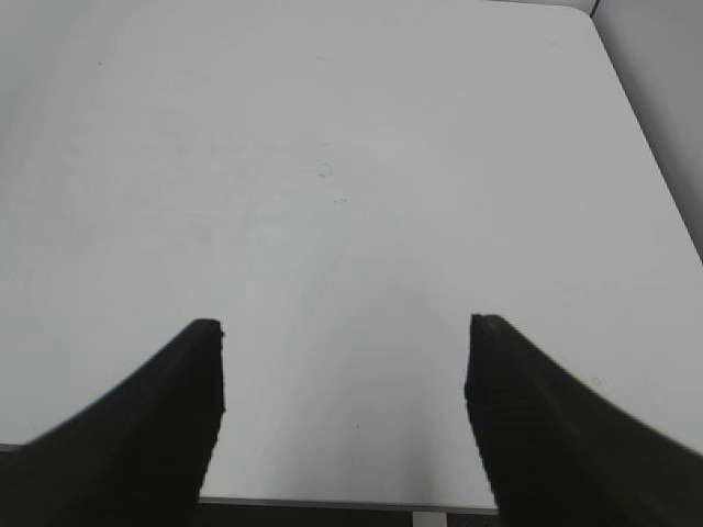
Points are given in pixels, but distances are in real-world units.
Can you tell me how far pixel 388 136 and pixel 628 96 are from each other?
0.30 m

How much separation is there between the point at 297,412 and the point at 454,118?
32.5cm

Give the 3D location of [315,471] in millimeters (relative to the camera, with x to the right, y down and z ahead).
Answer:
(-23, 136, 322)

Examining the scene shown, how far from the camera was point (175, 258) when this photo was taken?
1.346 ft

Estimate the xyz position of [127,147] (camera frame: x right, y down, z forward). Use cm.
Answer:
(-20.1, -8.5, 48.1)

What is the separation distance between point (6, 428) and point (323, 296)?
21.2cm

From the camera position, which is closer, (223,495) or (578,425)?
(578,425)

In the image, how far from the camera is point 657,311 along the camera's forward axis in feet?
1.33

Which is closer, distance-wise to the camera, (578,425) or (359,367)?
(578,425)

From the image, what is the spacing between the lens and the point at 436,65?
1.902 ft

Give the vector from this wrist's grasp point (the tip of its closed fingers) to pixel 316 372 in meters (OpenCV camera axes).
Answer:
(-0.024, 0.061, 0.238)

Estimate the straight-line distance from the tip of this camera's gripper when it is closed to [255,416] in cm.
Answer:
24.1

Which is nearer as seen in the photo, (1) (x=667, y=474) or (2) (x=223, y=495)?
(1) (x=667, y=474)

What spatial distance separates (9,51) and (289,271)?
401 mm

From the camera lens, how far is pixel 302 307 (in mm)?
390

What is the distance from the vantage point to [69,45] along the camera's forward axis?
56.5 centimetres

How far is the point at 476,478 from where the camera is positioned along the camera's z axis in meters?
0.33

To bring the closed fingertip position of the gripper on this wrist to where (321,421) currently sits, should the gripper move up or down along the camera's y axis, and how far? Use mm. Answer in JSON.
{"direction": "down", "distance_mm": 87}

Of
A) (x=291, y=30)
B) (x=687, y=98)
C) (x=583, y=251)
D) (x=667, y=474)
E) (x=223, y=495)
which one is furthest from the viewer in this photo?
(x=291, y=30)

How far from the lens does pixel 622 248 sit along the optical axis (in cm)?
43.9

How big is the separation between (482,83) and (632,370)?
322 mm

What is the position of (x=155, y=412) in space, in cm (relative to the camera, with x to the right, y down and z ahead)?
(-3.0, 2.6, 8.3)

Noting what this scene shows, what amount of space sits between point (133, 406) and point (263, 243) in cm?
34.5

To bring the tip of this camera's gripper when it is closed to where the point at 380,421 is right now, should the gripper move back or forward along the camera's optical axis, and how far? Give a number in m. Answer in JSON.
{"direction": "forward", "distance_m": 0.221}

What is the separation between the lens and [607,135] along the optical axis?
0.52 m

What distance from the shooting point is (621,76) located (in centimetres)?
62.6

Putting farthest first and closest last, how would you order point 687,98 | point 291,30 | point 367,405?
1. point 291,30
2. point 687,98
3. point 367,405
